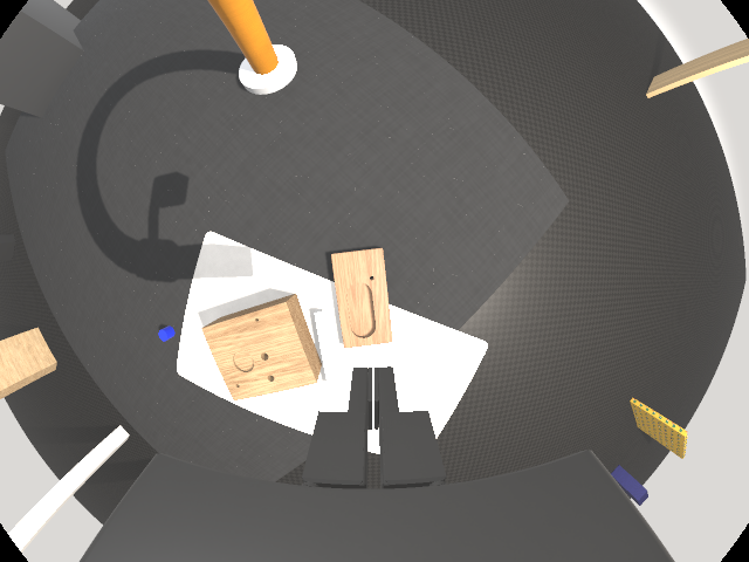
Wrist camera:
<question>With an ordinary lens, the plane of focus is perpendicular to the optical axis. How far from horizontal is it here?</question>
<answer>8 degrees</answer>
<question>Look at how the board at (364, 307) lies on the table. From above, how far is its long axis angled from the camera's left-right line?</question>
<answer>83 degrees</answer>
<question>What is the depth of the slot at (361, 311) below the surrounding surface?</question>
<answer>8 mm</answer>
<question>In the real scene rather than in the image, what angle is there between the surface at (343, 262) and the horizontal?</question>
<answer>0 degrees</answer>
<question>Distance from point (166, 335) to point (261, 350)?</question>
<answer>186 mm</answer>
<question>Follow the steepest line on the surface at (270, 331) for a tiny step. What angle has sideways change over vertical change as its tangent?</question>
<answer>90 degrees</answer>
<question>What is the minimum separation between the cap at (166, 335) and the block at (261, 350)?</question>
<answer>100 mm</answer>
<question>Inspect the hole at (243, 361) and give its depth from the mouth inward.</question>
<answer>4 mm</answer>
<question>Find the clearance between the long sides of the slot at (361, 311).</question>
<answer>34 mm</answer>
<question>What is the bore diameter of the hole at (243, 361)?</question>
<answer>30 mm</answer>
